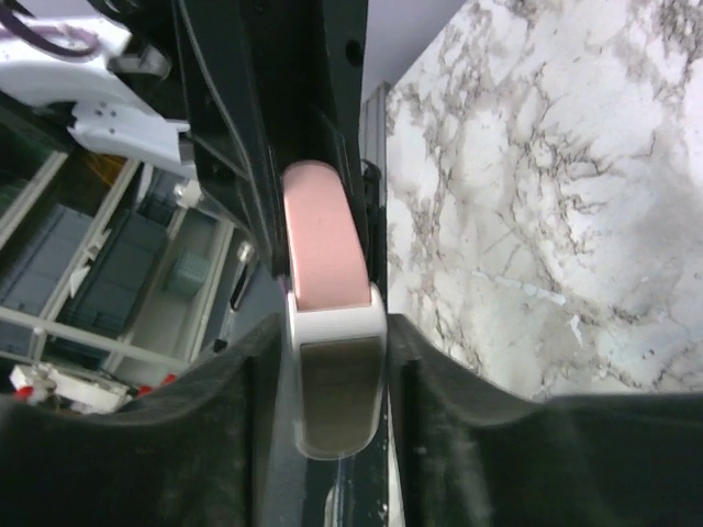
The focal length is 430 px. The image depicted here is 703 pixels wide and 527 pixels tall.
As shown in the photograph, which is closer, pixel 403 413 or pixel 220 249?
pixel 403 413

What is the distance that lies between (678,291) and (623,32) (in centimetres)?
20.7

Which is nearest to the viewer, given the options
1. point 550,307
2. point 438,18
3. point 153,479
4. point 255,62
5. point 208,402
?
point 153,479

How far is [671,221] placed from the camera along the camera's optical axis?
0.743ft

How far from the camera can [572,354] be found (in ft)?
0.804

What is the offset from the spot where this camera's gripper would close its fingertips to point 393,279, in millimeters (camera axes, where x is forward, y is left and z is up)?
(291, -48, 4)

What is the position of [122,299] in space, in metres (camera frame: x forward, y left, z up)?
(1.941, 1.044, -0.152)

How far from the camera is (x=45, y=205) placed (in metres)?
2.010

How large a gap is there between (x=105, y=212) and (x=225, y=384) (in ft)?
7.969

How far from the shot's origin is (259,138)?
15.0 centimetres

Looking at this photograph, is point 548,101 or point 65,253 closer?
point 548,101

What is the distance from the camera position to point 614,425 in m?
0.033

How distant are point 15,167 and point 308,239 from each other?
2571mm

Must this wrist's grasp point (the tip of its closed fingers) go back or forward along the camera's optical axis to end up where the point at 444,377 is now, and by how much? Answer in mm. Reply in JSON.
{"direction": "back", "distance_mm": 62}

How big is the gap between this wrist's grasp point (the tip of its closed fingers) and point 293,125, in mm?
96

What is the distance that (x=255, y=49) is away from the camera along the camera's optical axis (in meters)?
0.175

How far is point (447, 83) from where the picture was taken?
1.658 feet

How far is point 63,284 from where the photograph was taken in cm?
186.3

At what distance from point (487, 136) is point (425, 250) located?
0.393 feet

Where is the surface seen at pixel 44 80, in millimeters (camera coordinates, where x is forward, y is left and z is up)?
(362, 262, 157)

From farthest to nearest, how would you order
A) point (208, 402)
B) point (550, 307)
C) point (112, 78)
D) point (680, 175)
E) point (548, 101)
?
point (548, 101), point (112, 78), point (550, 307), point (680, 175), point (208, 402)

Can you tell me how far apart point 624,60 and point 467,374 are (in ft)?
1.018

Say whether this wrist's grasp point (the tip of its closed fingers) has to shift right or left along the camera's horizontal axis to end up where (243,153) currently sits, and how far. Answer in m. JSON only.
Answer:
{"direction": "left", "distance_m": 0.031}

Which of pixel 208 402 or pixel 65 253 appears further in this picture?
pixel 65 253

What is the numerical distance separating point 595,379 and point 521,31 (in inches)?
13.72

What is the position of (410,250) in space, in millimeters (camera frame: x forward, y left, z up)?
(434, -57, 15)

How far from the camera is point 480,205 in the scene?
36.7 centimetres
